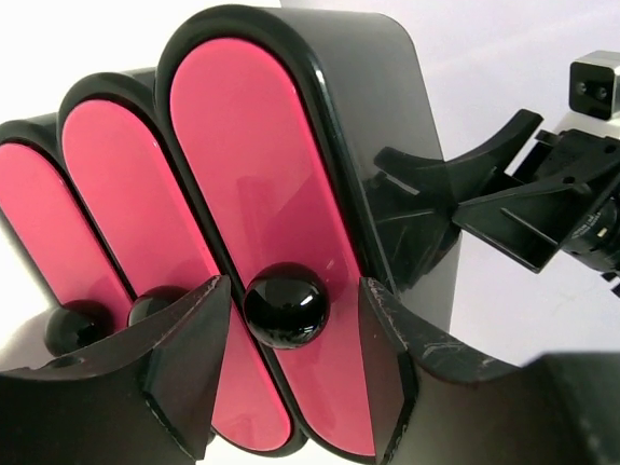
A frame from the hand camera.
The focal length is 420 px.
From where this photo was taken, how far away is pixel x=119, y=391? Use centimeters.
6.3cm
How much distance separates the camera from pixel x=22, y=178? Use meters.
0.189m
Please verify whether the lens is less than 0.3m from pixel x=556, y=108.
no
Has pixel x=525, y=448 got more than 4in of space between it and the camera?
no
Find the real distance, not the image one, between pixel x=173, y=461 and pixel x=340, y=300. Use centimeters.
7.9cm
